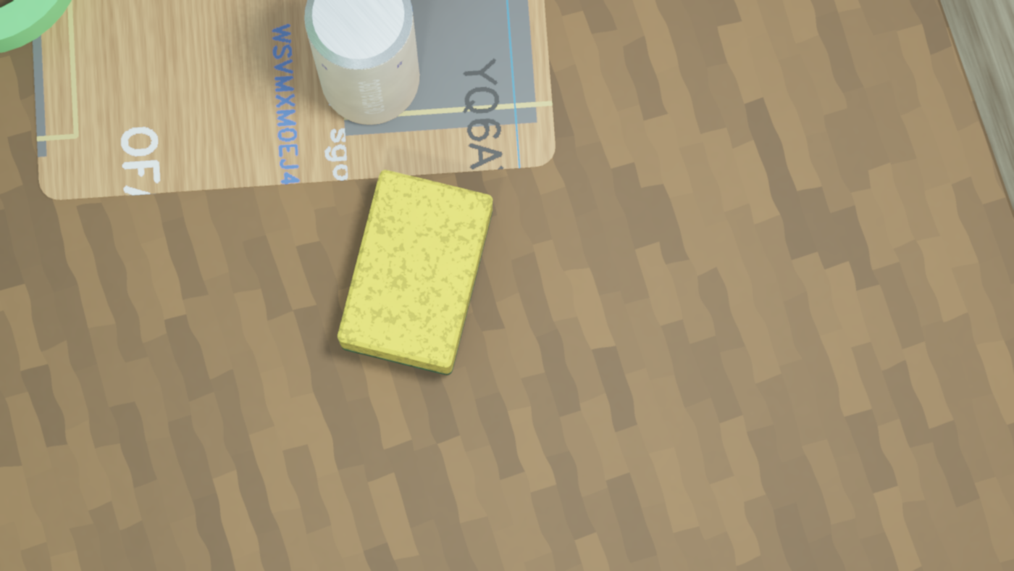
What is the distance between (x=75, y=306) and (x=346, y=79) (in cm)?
20.7

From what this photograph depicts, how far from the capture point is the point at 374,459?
1.424m

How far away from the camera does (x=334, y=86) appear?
1.378m

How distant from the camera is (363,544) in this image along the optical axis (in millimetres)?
1416

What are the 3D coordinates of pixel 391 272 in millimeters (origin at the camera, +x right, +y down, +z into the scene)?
(-60, -7, 1403)

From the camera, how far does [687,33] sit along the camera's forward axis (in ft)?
4.792

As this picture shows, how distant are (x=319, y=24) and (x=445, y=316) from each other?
174 mm

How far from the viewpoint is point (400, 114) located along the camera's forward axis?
4.746 feet

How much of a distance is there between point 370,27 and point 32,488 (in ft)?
1.021

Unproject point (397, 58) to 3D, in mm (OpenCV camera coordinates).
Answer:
(-54, -112, 1334)

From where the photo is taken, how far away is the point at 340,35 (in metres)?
1.321

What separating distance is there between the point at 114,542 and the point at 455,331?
211 millimetres

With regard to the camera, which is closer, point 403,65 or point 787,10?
point 403,65

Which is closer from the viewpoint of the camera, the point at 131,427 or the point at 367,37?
the point at 367,37

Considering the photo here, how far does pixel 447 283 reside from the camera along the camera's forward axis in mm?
1402

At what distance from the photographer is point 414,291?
4.596 ft
